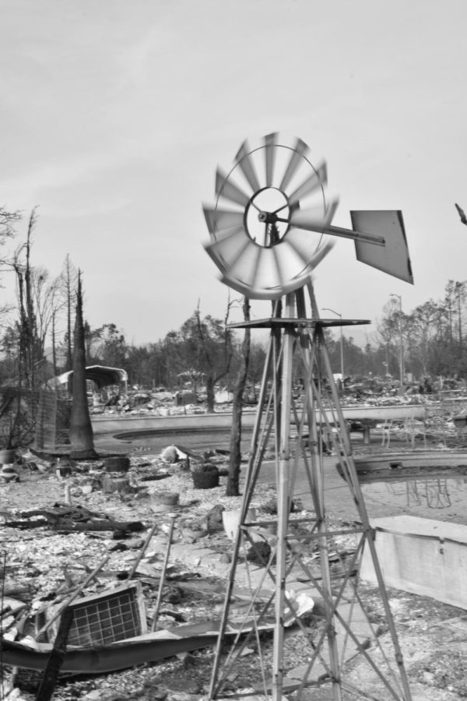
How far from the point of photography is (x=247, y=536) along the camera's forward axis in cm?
464

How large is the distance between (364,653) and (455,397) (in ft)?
107

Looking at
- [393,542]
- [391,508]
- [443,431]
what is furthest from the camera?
[443,431]

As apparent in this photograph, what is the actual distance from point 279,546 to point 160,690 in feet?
5.47

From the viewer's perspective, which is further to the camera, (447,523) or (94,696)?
(447,523)

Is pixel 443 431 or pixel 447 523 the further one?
pixel 443 431

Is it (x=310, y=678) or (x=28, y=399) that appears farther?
(x=28, y=399)

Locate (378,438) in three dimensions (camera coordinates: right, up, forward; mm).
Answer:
(4475, -2723, 22984)

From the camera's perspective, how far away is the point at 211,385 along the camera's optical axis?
1329 inches

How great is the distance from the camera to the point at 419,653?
5375mm

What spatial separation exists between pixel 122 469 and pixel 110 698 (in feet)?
35.6

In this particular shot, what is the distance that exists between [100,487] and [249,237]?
33.0 ft

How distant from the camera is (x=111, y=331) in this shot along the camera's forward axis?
60906mm

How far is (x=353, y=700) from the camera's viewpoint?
4.70 metres

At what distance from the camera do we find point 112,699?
4.62 m

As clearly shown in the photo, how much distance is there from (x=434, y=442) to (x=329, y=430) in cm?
1721

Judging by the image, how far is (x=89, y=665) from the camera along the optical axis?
4.92 m

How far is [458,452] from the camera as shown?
55.8ft

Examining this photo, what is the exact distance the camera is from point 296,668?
5.21m

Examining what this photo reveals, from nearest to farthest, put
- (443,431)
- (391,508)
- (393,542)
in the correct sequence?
(393,542), (391,508), (443,431)

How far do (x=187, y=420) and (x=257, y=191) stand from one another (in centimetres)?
2702

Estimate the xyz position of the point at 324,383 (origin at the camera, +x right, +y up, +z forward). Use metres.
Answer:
(0.60, -0.22, 4.94)

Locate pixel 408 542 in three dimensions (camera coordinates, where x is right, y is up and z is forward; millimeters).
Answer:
(1589, -1745, 6781)
